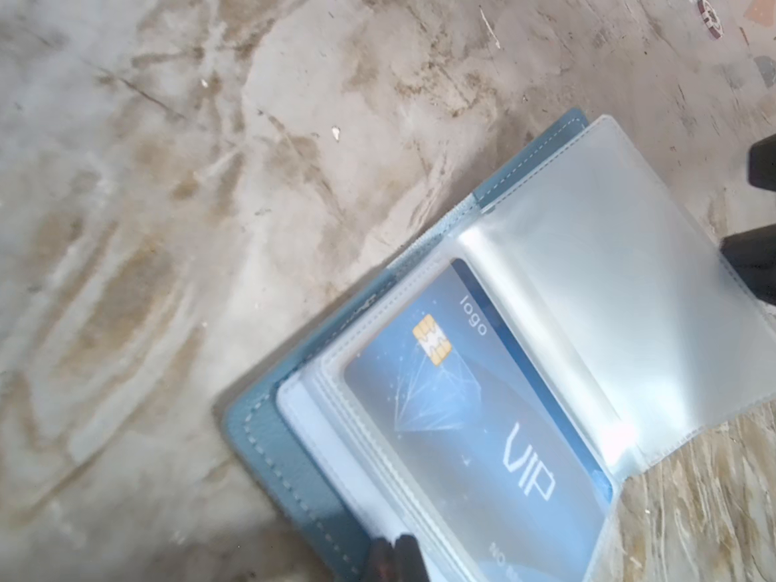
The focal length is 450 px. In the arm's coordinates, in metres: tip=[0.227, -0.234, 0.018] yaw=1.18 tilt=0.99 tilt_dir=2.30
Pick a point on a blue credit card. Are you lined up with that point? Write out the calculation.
Blue credit card: pixel (460, 402)
Spot straight below the gripper: (376, 557)
Gap right in the image ≈ 0.017 m
Gap up in the image ≈ 0.032 m
Image right, in the arm's axes = (cos(yaw), sin(yaw)) = (cos(1.18), sin(1.18)) = (0.381, 0.925)
Image up, in the arm's axes = (-sin(yaw), cos(yaw)) = (-0.925, 0.381)
Move = gap right * image right + gap up * image up = 0.017 * (0.381, 0.925) + 0.032 * (-0.925, 0.381) = (-0.023, 0.028) m
Target = tip + move = (0.227, -0.234) + (-0.023, 0.028) = (0.204, -0.206) m
Length of the move = sqrt((-0.023)^2 + 0.028^2) = 0.036 m
Lined up (within 0.02 m)? 0.036 >= 0.02, so no
